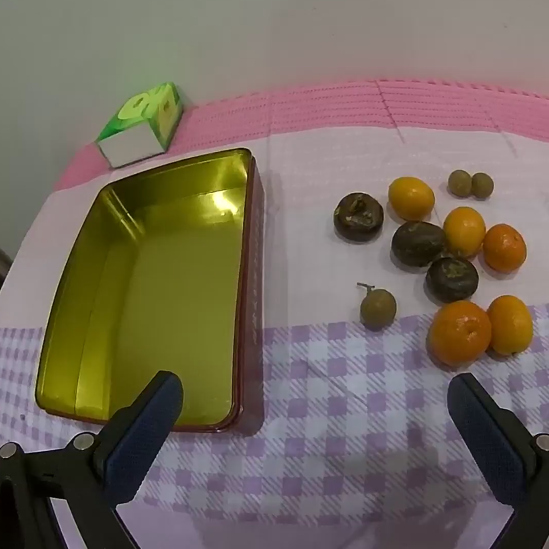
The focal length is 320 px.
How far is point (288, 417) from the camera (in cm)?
18.8
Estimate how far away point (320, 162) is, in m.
0.313
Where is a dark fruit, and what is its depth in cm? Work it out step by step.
Position in the image: (359, 216)
Opposite edges: (333, 217), (383, 217)
Size in the image = 383 − 333 = 50 px
Physical size ≈ 4.0 cm
Depth = focal length × physical size ÷ size in the image = 320 × 4.0 ÷ 50 = 25.6 cm
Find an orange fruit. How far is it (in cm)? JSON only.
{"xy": [459, 336], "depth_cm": 17.3}
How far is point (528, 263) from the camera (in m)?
0.225
